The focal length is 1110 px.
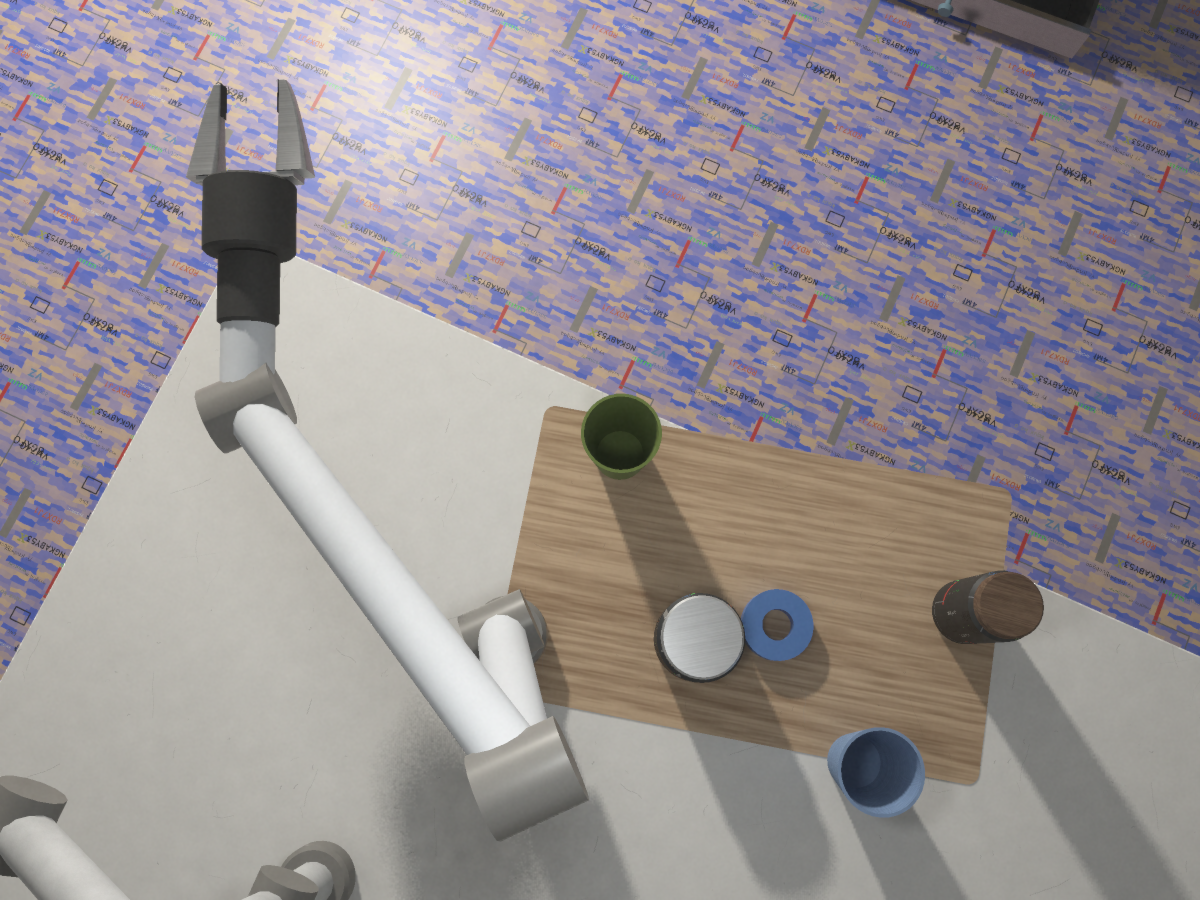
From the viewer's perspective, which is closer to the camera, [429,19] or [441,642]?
[441,642]

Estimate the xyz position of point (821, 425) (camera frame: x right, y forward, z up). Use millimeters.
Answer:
(383, 1913, 42)

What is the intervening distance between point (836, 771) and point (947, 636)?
7.89 inches

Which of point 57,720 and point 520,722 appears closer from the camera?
point 520,722

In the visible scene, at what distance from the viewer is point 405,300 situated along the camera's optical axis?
1.96m

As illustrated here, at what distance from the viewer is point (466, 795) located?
3.646 ft

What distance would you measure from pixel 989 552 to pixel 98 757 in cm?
93.7

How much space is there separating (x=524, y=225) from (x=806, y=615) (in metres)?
1.09

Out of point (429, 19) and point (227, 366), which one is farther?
point (429, 19)

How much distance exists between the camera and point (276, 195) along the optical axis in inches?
36.39

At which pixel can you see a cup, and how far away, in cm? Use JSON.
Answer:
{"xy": [877, 770], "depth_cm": 110.9}

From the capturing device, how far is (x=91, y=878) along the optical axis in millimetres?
781

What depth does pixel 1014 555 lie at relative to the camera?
1868 millimetres

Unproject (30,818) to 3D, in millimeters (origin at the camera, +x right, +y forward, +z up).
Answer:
(-430, 837, -279)

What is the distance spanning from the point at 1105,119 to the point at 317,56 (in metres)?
1.45

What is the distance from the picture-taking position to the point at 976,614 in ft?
3.32

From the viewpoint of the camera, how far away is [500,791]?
0.69 metres

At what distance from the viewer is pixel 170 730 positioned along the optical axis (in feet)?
3.69
